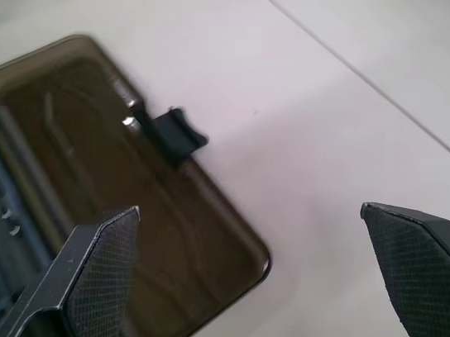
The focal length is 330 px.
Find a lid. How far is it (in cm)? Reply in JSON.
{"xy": [74, 144], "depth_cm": 19.3}
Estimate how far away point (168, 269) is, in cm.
15.8
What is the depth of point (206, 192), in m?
0.178
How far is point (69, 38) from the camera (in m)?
0.239
